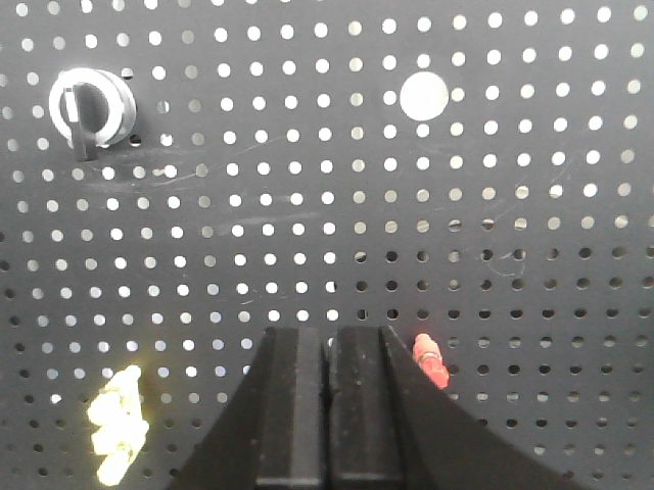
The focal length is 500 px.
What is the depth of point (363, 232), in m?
0.268
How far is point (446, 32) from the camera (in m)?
0.245
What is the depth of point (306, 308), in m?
0.277
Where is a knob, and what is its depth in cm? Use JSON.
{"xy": [90, 105], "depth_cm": 25.0}
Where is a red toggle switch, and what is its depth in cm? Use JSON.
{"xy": [430, 360], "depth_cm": 25.2}
